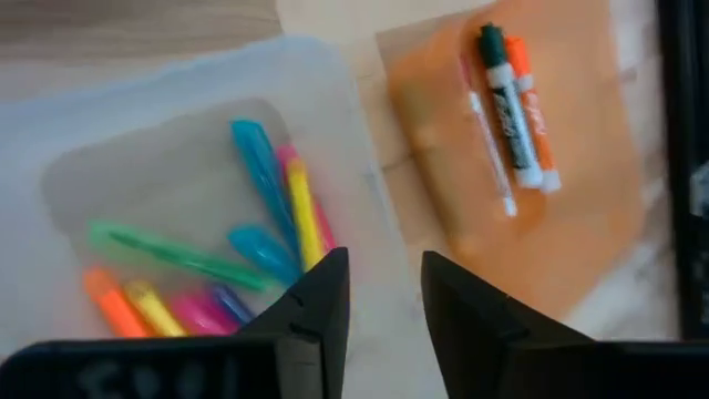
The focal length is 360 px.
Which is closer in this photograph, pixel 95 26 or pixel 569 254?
pixel 95 26

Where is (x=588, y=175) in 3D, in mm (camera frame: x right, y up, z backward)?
(217, 26, -335)

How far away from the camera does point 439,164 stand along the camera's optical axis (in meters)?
0.224

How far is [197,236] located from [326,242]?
0.215 feet

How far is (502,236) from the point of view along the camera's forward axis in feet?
0.848

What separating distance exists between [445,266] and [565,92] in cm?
28.2

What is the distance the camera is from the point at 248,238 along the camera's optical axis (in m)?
0.183

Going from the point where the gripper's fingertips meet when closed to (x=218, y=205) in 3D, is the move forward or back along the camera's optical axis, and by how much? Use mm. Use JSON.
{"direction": "forward", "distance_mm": 70}

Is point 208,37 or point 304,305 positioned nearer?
point 304,305

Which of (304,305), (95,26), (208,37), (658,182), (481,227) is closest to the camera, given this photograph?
(304,305)

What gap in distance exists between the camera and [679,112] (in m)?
0.383

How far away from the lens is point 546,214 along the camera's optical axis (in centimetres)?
31.0

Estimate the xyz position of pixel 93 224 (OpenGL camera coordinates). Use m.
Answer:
(-0.115, -0.009, -0.155)

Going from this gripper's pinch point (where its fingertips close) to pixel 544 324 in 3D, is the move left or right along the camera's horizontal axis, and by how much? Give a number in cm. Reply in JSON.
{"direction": "right", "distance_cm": 2.4}

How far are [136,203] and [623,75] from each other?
1.373ft

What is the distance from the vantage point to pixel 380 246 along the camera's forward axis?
22.9cm

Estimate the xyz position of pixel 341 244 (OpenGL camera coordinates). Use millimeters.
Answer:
(-9, -25, -216)

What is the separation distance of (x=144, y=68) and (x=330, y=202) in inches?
4.38

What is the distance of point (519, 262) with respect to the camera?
298 millimetres

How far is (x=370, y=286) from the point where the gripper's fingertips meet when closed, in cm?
12.4

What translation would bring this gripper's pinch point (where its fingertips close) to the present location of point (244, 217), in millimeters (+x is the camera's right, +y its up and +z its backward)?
(-69, 11, -76)

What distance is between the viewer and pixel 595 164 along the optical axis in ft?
1.108

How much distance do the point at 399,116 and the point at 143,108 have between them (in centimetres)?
13.7

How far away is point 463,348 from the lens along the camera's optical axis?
7.6cm

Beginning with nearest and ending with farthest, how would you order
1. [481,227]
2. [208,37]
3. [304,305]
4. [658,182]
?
1. [304,305]
2. [208,37]
3. [481,227]
4. [658,182]

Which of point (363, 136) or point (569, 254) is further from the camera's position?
point (569, 254)
